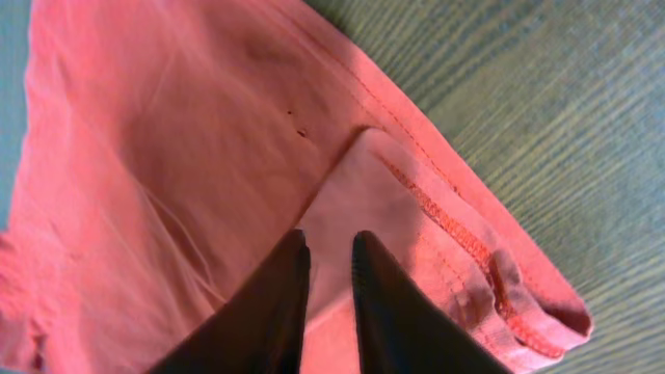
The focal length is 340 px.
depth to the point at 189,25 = 18.8 cm
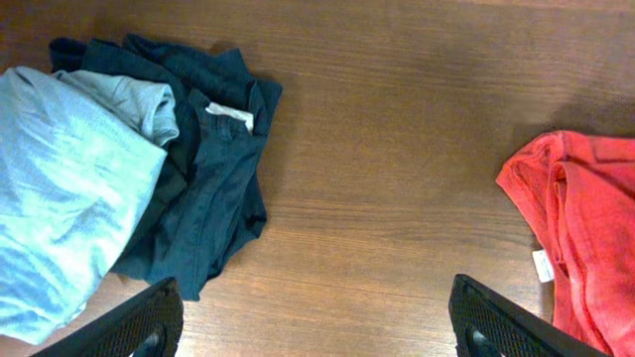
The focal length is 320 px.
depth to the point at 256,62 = 37.4 cm
